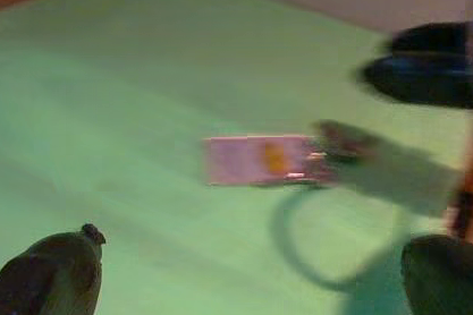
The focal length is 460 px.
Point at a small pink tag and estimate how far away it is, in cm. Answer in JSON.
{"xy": [242, 159], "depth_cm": 34.1}
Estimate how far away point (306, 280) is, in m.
0.270
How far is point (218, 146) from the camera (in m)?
0.350
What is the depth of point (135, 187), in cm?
30.8
